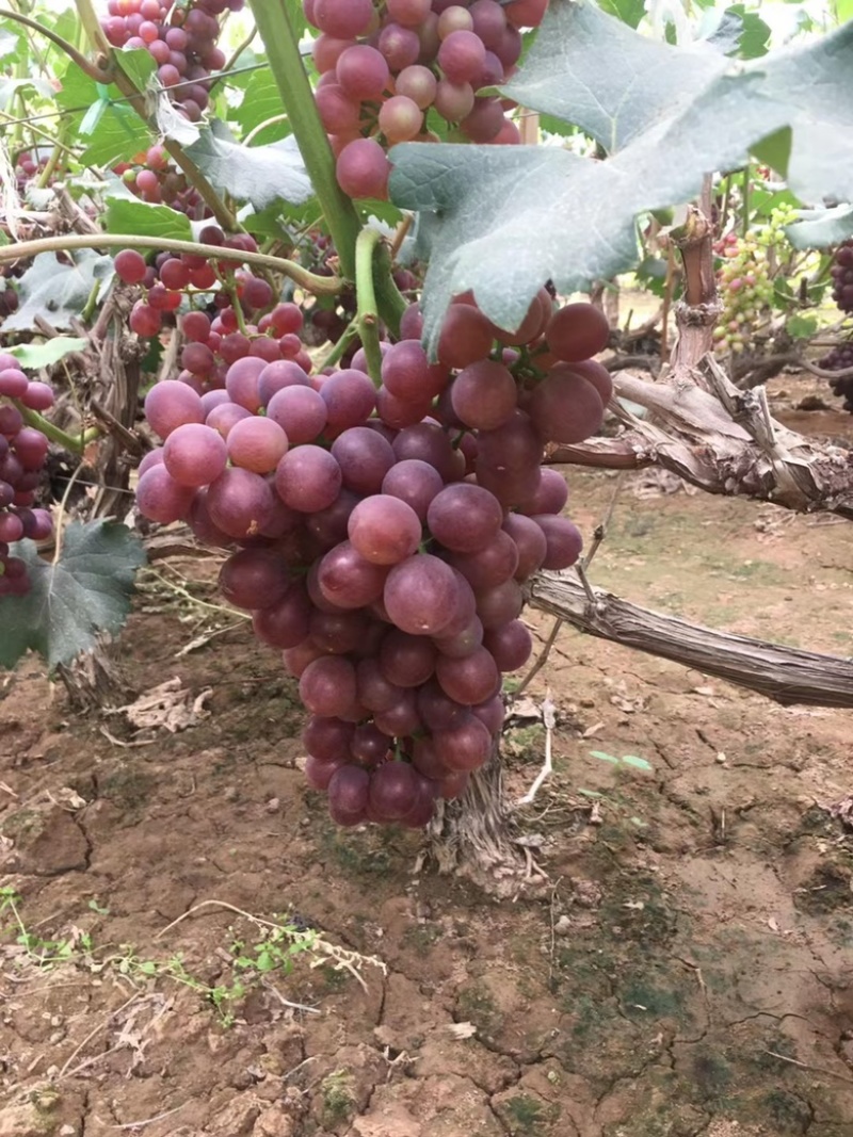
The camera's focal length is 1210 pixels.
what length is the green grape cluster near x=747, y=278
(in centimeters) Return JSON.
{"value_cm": 17.8}
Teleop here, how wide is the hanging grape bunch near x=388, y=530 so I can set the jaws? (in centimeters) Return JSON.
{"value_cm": 17.5}
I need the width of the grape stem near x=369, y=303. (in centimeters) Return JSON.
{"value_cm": 0.7}
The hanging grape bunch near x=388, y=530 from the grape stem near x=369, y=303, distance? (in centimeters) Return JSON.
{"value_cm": 10.1}
